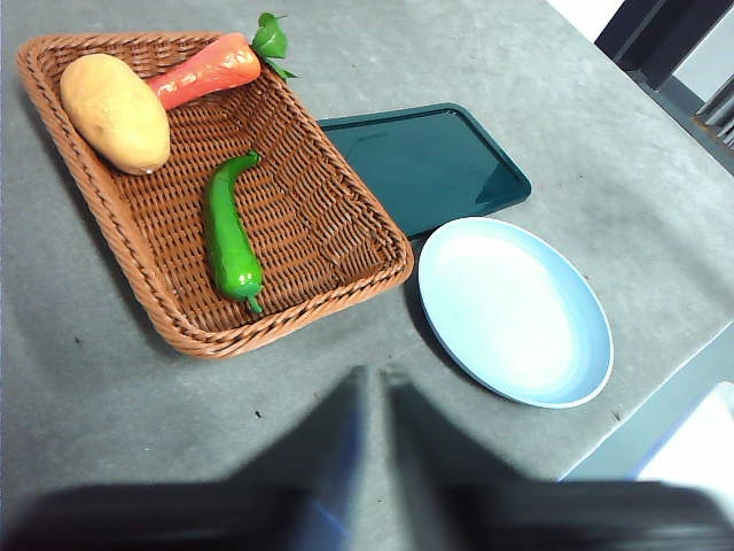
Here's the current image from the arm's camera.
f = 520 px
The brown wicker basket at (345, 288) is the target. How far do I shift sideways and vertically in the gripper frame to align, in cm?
The gripper should go 2.0 cm to the left and 5.8 cm down.
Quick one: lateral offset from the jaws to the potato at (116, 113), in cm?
Roughly 17.8 cm to the left.
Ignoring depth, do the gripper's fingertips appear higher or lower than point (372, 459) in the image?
In the image, the gripper's fingertips appear higher than point (372, 459).
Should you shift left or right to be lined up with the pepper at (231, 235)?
left
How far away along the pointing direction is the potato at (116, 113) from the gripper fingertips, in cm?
Roughly 26.2 cm ahead of the tips.
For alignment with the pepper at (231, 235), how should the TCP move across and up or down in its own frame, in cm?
To line the gripper up with the pepper at (231, 235) in its own frame, it should move 10.2 cm to the left and 3.1 cm down.
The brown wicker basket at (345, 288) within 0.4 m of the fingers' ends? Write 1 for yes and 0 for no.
1
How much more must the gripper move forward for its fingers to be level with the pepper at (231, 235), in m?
Close to 0.240 m.
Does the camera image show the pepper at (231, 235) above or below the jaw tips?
In the camera image, the pepper at (231, 235) is above the jaw tips.
